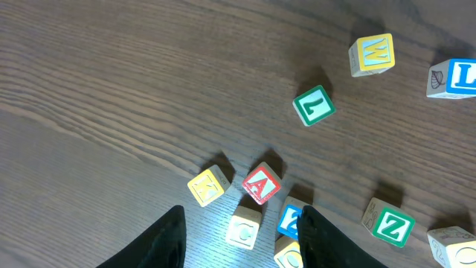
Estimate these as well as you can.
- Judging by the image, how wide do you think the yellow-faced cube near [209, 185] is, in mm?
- approx. 39 millimetres
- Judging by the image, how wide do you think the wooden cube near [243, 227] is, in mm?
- approx. 28 millimetres
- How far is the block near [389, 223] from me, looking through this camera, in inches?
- approx. 8.7 inches
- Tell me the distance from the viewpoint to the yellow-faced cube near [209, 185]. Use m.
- approx. 0.249 metres
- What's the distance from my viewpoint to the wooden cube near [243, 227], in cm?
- approx. 24.4 centimetres
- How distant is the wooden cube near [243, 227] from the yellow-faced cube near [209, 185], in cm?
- approx. 5.4 centimetres
